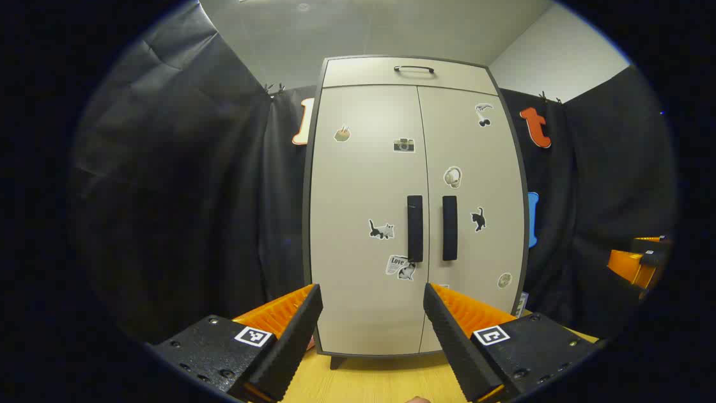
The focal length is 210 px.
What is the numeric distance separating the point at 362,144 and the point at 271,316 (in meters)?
0.390

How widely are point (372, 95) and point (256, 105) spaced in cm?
66.5

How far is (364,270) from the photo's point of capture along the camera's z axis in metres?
0.392

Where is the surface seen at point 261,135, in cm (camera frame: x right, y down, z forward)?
(-48.0, -36.4, 88.1)

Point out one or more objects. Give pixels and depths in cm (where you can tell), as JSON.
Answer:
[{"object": "table", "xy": [373, 385]}, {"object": "pale grey double-door shoe cabinet", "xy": [373, 173], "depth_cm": 40.7}, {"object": "handle", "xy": [413, 69], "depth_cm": 43.5}]

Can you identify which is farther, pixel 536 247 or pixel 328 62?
pixel 536 247

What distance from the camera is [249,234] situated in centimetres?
79.3

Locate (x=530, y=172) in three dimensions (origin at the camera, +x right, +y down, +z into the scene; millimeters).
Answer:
(865, -161, 750)

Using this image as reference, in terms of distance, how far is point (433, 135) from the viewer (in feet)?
1.313

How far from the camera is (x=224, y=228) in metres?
0.638

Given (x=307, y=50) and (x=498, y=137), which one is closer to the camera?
(x=498, y=137)

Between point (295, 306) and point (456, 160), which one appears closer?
point (295, 306)

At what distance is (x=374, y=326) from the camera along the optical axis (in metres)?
0.383

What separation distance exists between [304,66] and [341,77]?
1667 millimetres

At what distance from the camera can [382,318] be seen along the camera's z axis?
15.07 inches

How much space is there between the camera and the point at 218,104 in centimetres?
52.8

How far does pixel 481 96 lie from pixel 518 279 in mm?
540

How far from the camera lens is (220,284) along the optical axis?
0.562 m
